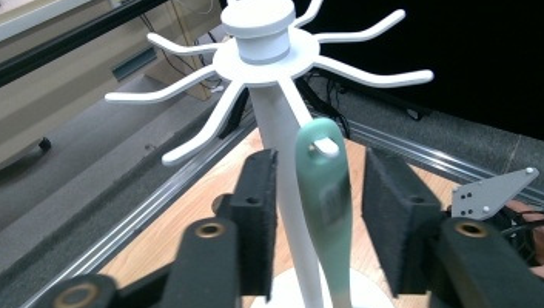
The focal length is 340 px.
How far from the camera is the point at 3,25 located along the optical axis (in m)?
1.09

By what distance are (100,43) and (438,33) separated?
1.28 metres

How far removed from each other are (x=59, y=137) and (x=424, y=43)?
5.931ft

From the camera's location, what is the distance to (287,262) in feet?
1.66

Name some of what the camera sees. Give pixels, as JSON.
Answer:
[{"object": "hook ring", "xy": [267, 48]}]

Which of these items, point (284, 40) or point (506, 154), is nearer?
point (284, 40)

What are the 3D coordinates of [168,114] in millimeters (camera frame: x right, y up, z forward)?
(-542, 207, 1791)

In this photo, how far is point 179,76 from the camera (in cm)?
182.1

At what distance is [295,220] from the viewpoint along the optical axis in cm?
20.2

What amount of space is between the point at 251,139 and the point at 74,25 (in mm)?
978

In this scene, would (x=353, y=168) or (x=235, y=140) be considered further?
(x=235, y=140)

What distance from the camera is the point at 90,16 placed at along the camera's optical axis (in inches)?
50.35

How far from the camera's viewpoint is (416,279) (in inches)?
3.13

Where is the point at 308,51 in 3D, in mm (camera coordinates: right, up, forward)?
(15, 40, 131)

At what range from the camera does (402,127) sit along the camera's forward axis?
153.5 cm

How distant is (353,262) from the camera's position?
0.49m

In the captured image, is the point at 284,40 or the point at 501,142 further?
the point at 501,142

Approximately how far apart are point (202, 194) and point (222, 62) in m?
0.51
